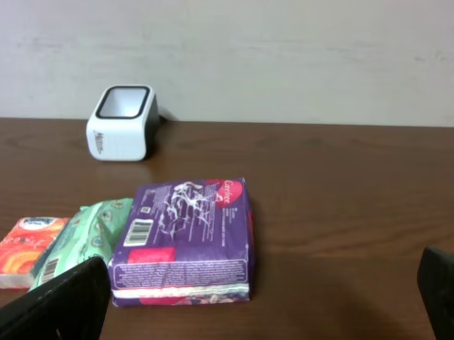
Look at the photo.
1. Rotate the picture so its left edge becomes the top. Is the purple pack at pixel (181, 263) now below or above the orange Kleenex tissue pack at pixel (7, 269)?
below
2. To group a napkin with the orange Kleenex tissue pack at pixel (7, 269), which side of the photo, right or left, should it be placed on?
left
